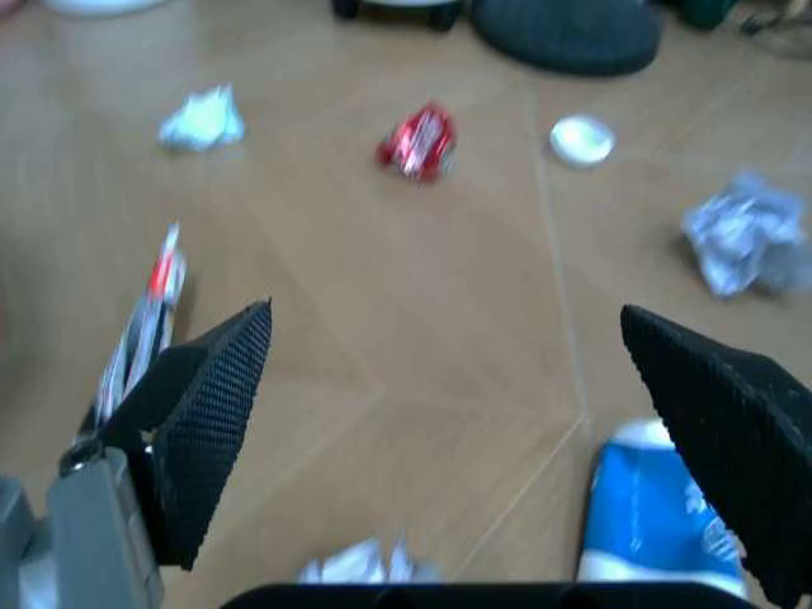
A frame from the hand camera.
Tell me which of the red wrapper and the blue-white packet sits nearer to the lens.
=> blue-white packet
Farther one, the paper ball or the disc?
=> disc
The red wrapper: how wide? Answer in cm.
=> 8.0
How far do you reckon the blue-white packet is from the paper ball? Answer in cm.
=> 30.6
